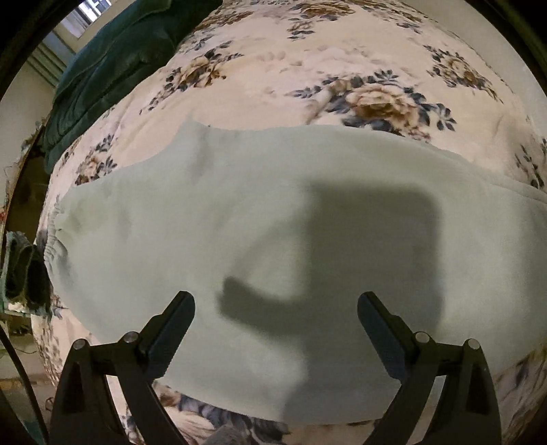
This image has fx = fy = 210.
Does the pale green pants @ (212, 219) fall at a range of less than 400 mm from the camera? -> Yes
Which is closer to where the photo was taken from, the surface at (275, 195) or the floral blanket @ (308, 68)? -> The surface at (275, 195)
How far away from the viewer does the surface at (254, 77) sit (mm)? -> ~266 mm
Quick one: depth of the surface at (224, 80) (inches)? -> ~11.1 in
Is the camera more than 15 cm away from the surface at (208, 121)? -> Yes
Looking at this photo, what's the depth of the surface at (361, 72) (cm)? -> ~22.5 cm
